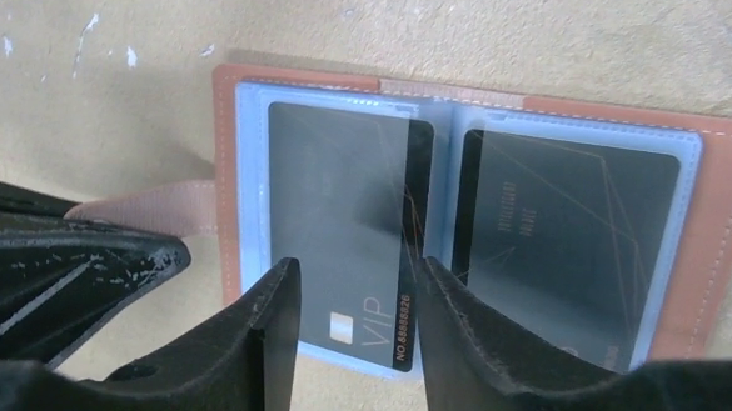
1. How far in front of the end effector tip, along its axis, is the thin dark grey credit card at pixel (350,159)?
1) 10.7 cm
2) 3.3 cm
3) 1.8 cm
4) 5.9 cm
2
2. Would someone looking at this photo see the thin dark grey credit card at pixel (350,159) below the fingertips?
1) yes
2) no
2
